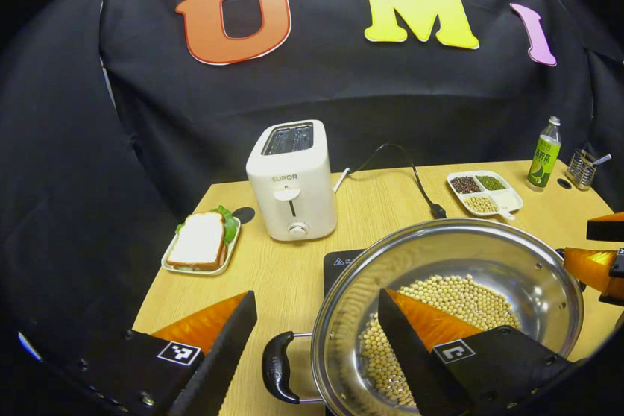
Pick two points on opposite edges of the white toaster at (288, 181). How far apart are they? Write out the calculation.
Actual span: about 10.8 cm
Edges: (252, 187), (330, 176)
Span in pixels = sqrt((330 - 252)^2 + (187 - 176)^2) = 79 px
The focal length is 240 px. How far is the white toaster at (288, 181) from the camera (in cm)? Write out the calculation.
Distance from the camera = focal length * actual span / span in pixels = 240 * 10.8 / 79 = 32.8 cm
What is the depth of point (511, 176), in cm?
47.0
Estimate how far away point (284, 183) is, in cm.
30.9
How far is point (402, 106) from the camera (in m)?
0.543
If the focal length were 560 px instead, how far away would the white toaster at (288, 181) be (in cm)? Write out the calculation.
Distance from the camera = focal length * actual span / span in pixels = 560 * 10.8 / 79 = 76.6 cm
